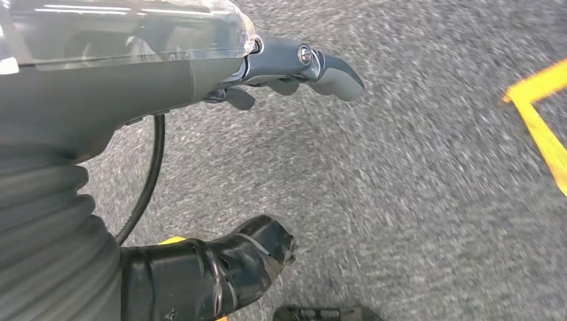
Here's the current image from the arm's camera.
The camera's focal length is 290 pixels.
The estimated depth of the spot at (321,260) from the camera is 63.5 centimetres.
The estimated depth of the spot at (516,308) from the camera is 50.0 centimetres.
The estimated depth of the spot at (315,184) from the camera is 67.6 centimetres.
The estimated depth of the spot at (354,251) from the camera is 61.5 centimetres.
The estimated depth of the spot at (315,263) from the camera is 63.8 centimetres.
